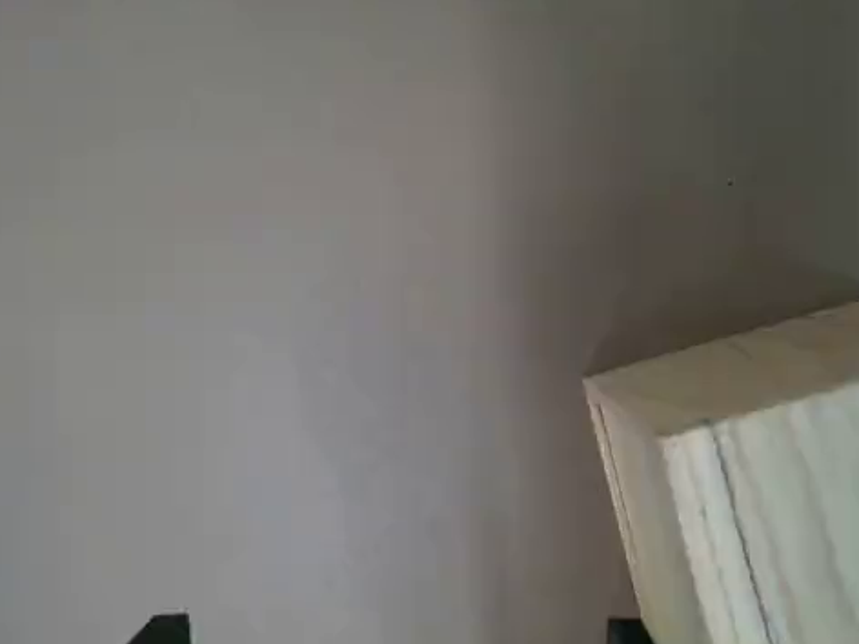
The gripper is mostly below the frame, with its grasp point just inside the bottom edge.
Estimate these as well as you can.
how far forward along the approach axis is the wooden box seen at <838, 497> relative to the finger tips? 22.6 cm
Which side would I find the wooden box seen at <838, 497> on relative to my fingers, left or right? right
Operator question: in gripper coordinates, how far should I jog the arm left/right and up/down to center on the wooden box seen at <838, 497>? 22.0 cm right / 3.1 cm down
